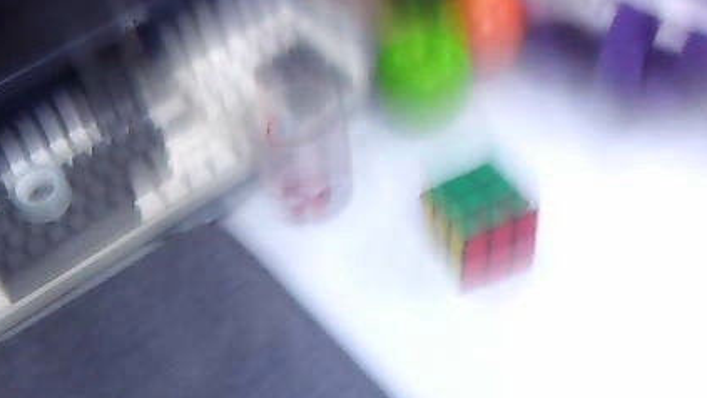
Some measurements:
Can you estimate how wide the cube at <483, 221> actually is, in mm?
Approximately 63 millimetres.

